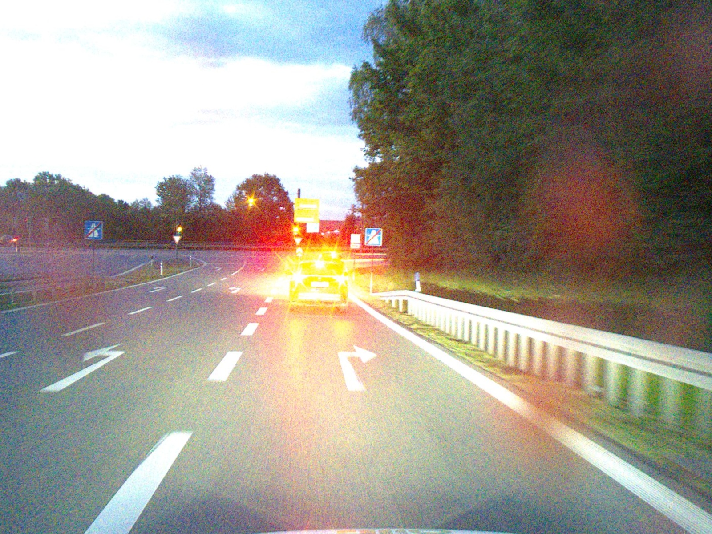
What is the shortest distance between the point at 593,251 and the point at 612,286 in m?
1.05

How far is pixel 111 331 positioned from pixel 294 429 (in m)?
10.4

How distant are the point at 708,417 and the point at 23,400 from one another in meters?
7.57

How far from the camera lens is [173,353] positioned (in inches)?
482

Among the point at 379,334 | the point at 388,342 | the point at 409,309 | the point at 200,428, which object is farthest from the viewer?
the point at 409,309

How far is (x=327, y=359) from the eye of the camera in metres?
11.9

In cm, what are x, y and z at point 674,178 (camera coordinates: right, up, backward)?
(500, 132, -1128)

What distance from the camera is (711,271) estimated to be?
38.1ft

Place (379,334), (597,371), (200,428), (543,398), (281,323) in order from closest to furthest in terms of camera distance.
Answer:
(200,428) < (543,398) < (597,371) < (379,334) < (281,323)

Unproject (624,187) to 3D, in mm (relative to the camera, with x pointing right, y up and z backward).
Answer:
(4630, 1310, -12374)

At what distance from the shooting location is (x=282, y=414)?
290 inches

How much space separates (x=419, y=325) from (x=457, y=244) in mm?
11655

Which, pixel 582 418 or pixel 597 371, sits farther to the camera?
pixel 597 371

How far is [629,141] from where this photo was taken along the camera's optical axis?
41.1 feet

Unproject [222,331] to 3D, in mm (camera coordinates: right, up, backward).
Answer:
(-3059, -1396, -16424)

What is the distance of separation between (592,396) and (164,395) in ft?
17.2

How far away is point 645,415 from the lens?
7.72 m

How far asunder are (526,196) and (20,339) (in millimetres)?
12747

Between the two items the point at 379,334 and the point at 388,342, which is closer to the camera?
the point at 388,342

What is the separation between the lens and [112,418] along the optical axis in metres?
7.27

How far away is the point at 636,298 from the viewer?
13062 millimetres

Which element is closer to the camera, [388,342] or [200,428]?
[200,428]

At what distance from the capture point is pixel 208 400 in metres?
8.17
